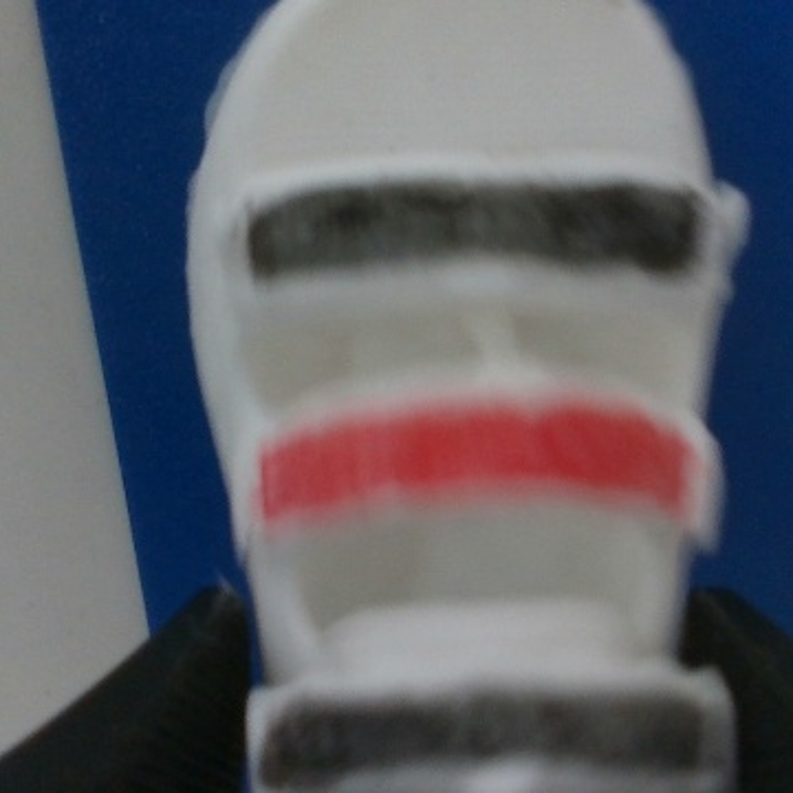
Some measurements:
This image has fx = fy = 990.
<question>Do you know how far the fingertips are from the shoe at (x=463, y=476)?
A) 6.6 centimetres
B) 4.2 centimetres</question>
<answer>B</answer>
